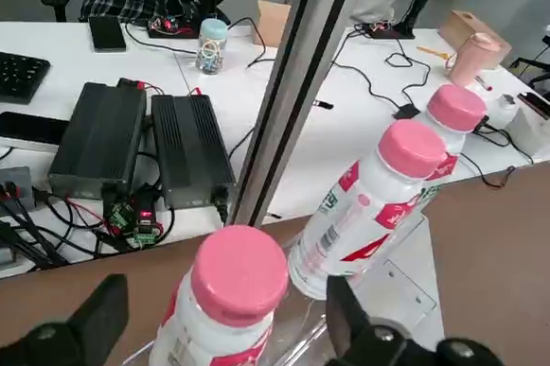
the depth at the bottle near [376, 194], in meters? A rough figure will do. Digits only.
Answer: 0.26
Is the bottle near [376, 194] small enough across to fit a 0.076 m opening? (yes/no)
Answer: Yes.
